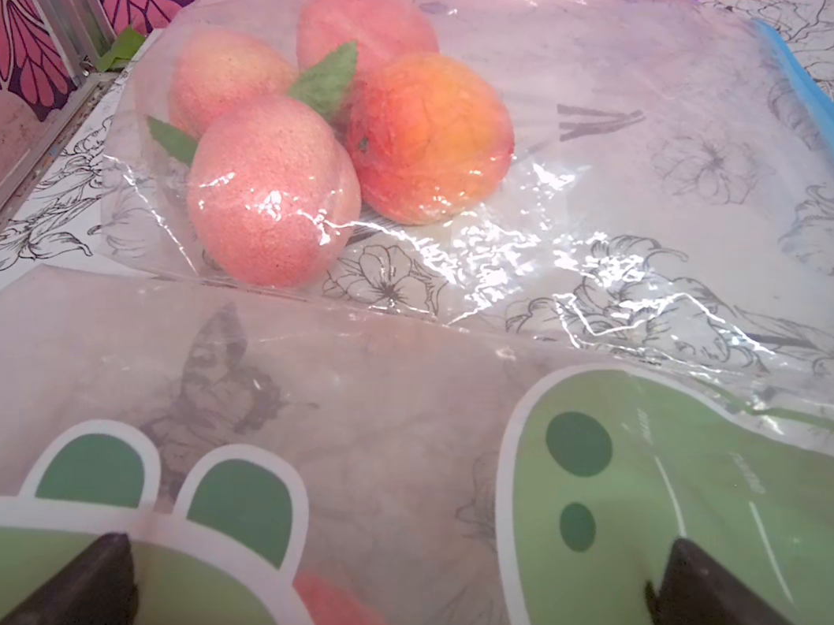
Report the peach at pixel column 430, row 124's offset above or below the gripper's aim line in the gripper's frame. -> 1.6 inches up
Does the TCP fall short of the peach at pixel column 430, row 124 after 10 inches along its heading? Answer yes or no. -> no
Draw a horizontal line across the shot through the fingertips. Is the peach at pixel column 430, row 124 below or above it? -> above
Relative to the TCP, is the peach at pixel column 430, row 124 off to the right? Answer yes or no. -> yes
